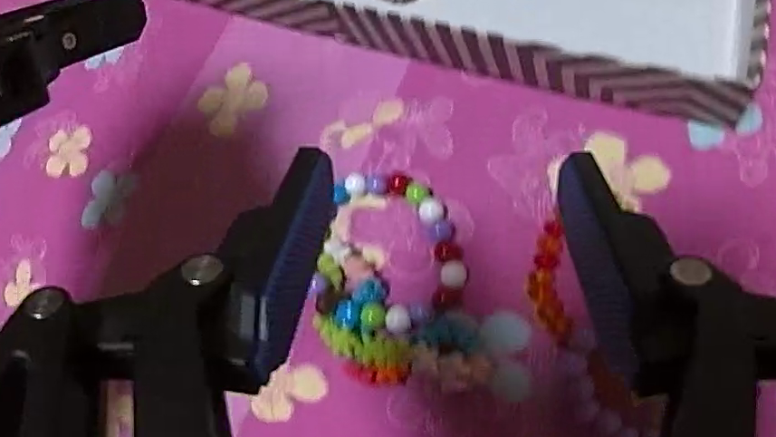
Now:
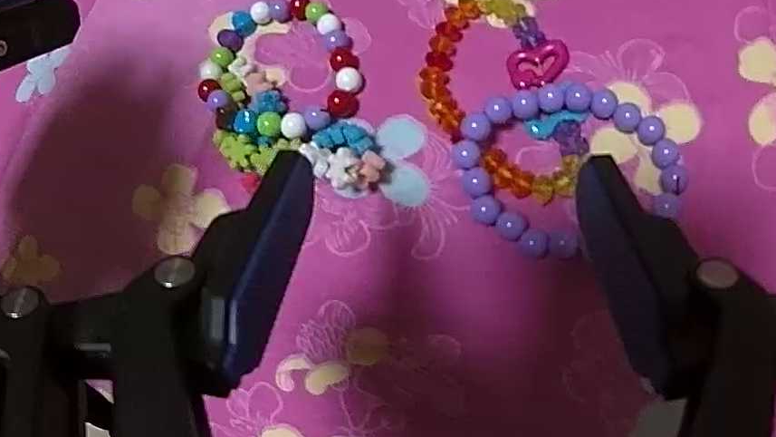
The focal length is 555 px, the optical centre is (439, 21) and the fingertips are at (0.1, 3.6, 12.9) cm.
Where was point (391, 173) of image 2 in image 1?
[495, 370]
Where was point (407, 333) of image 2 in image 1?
out of view
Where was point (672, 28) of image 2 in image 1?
[770, 226]
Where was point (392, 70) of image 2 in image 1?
[497, 261]
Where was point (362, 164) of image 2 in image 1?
[469, 365]
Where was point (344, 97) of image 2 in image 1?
[450, 294]
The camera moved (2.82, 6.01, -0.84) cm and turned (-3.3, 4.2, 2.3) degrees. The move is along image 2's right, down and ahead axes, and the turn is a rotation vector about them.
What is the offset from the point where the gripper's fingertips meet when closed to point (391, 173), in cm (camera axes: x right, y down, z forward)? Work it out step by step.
Same point in image 1: (495, 370)
Lens distortion: too large to triangulate
Depth: about 18.4 cm
Right of the camera: about -1.6 cm
Down from the camera: about 5.2 cm
Offset = (right, down, depth) - fingertips = (-1.6, 5.2, 18.4) - (0.1, 3.6, 12.9) = (-1.7, 1.6, 5.5) cm
Between the fingers? no
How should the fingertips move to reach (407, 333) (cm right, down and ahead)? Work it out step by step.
Same point in image 1: out of view, so can't triangulate
Depth: about 15.3 cm
Right of the camera: about -1.0 cm
Down from the camera: about 9.7 cm
Offset = (right, down, depth) - fingertips = (-1.0, 9.7, 15.3) - (0.1, 3.6, 12.9) = (-1.1, 6.1, 2.4) cm
Between the fingers? no
